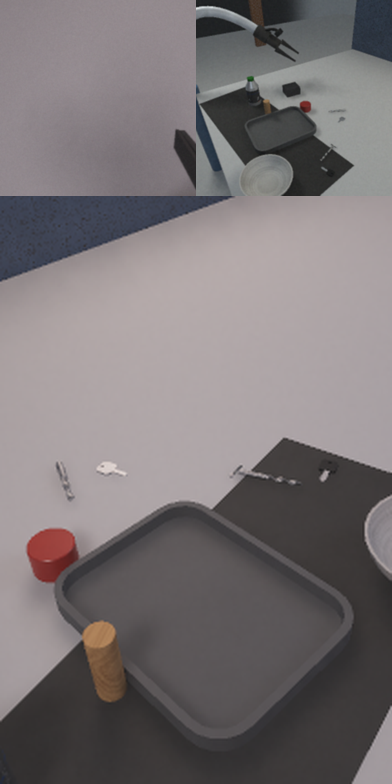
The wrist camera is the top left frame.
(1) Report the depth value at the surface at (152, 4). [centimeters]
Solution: 44.4 centimeters or so.
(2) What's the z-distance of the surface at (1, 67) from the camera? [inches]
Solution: Close to 14.6 inches.
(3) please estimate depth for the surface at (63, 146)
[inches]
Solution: Close to 11.6 inches.
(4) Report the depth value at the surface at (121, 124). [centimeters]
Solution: 31.1 centimeters or so.
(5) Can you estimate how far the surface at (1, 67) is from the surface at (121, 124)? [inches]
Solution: Around 6.7 inches.
